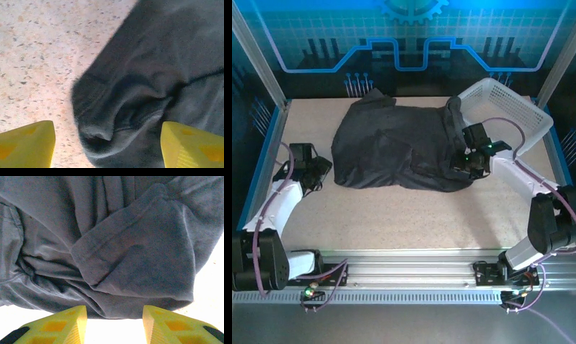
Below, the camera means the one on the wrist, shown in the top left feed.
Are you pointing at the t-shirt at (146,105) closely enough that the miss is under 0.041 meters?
no
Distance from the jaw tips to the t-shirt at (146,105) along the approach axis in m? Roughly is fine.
0.10
